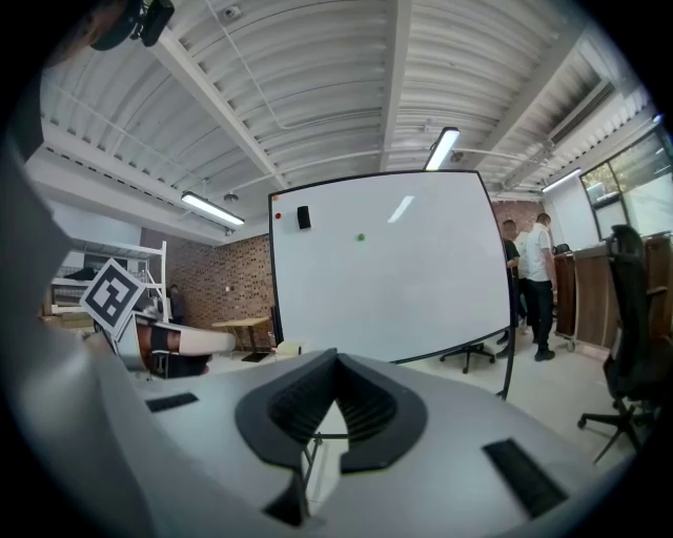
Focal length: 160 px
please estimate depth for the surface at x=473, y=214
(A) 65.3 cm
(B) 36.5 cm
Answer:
A
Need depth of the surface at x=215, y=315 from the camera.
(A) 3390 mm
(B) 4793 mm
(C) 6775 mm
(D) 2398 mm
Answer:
A
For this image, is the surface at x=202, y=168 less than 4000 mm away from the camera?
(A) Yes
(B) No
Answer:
A
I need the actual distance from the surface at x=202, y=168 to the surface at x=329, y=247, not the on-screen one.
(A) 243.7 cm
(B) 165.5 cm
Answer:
A
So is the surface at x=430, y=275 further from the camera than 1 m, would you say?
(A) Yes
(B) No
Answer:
B
